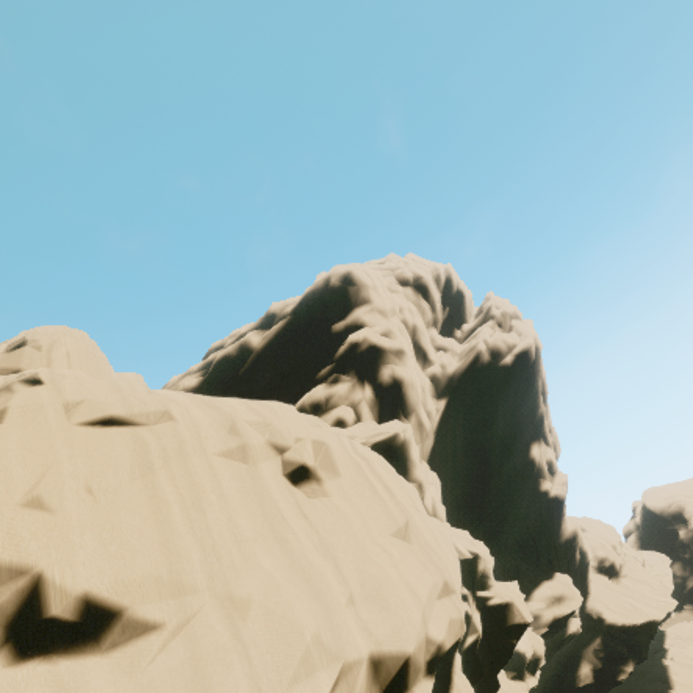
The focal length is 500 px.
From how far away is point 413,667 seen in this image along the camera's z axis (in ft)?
28.2

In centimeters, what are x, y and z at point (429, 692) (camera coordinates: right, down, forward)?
(155, 637, 876)

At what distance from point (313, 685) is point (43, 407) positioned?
26.0 ft

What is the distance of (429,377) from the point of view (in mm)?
34031

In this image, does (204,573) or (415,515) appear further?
(415,515)

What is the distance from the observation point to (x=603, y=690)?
1395 inches

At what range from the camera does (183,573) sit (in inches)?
339

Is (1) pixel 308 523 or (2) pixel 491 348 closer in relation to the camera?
(1) pixel 308 523

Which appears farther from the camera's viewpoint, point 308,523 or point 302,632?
point 308,523

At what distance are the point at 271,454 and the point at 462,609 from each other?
18.7 ft

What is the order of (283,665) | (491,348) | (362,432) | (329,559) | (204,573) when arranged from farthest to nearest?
(491,348) > (362,432) > (329,559) > (204,573) > (283,665)

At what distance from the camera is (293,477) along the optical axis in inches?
486

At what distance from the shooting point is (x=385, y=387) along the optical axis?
28.6 metres

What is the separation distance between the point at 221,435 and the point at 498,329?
100ft

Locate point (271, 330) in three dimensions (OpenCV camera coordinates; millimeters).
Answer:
(-4490, -882, 32256)

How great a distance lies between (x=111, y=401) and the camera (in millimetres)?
11744

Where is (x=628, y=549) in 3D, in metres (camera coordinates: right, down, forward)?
(28.33, 20.46, 46.21)

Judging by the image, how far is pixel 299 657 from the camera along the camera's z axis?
7589 millimetres

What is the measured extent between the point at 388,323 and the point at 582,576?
29897 mm

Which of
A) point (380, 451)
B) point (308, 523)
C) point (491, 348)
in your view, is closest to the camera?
point (308, 523)

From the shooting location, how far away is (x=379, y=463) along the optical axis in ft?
47.3

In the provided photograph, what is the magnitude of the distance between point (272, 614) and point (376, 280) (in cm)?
2812

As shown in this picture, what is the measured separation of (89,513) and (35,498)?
83 cm
